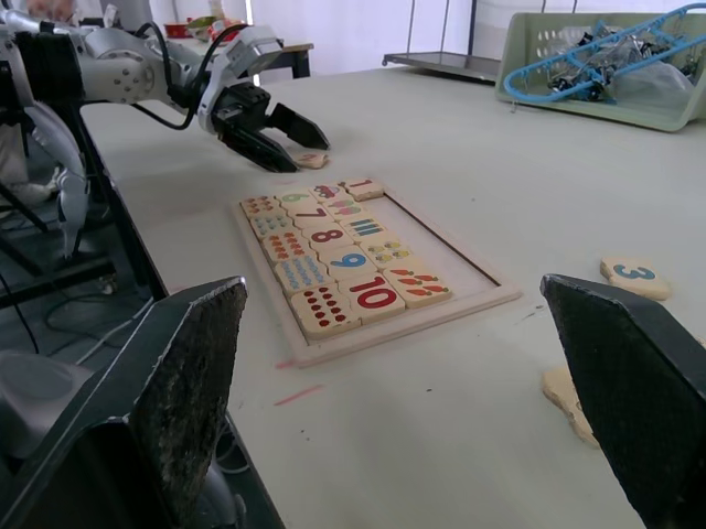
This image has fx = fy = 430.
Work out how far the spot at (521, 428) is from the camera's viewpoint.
Around 16.6 centimetres

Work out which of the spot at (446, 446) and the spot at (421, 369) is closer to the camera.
The spot at (446, 446)

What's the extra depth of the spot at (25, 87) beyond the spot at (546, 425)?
Around 18.7 centimetres

